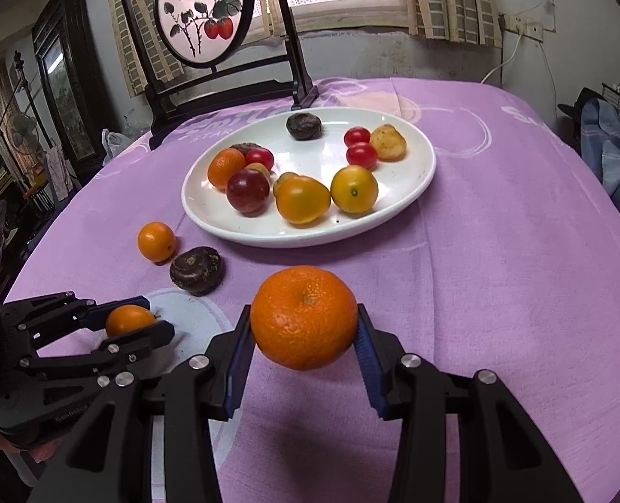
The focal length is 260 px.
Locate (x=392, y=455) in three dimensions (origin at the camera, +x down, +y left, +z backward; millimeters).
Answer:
(102, -42, -98)

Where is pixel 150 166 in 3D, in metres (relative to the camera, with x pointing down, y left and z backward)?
(-0.147, 0.278, -0.383)

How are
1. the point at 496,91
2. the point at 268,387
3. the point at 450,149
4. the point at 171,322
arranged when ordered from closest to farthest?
the point at 268,387, the point at 171,322, the point at 450,149, the point at 496,91

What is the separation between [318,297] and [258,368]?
0.077 meters

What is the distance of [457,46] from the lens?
643 millimetres

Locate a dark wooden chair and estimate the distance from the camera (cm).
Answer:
(226, 97), 44.6 cm

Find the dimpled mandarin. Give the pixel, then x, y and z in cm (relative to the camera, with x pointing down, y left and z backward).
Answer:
[304, 317], at (2.4, 0.2, -9.5)

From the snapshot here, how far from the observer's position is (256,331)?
10.0cm

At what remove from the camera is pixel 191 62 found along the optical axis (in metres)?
0.403

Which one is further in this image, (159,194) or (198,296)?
(159,194)

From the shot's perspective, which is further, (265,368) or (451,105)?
(451,105)

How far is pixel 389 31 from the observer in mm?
687

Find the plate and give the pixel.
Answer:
(207, 218)

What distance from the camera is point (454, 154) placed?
241 mm

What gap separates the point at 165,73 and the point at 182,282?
1205 mm

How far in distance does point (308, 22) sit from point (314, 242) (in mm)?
1036

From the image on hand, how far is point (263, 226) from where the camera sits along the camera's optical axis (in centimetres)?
21.8

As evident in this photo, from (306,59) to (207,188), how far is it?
91.4cm

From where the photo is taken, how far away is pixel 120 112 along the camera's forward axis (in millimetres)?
1152

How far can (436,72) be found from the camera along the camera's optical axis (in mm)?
759
